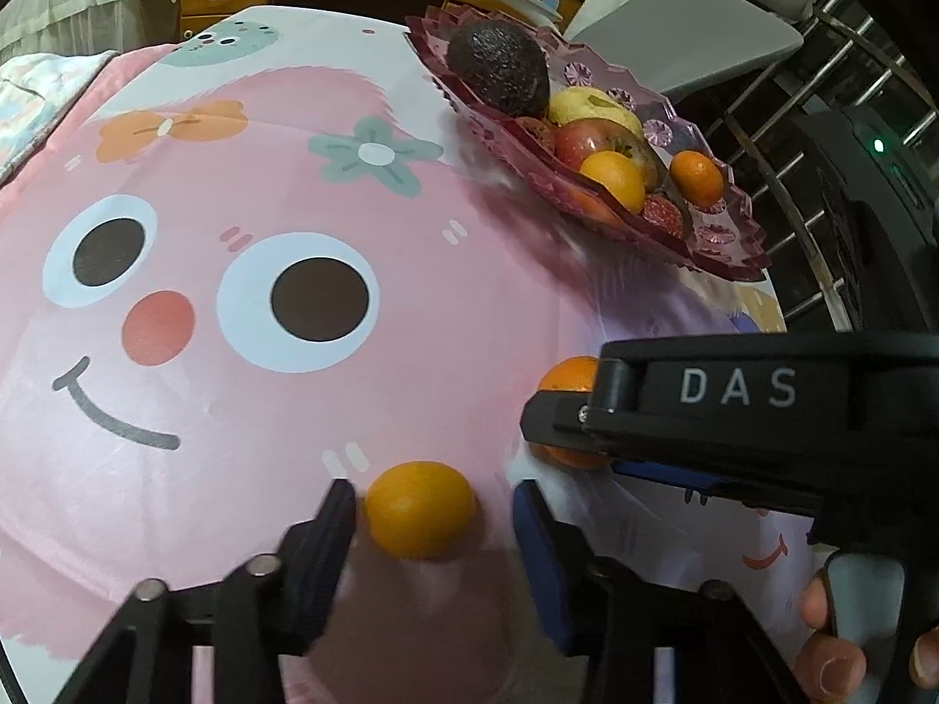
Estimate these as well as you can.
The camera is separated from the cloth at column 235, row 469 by 12.6 centimetres.
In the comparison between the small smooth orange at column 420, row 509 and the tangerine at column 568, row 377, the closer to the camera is the small smooth orange.
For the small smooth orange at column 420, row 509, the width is 3.4 centimetres.
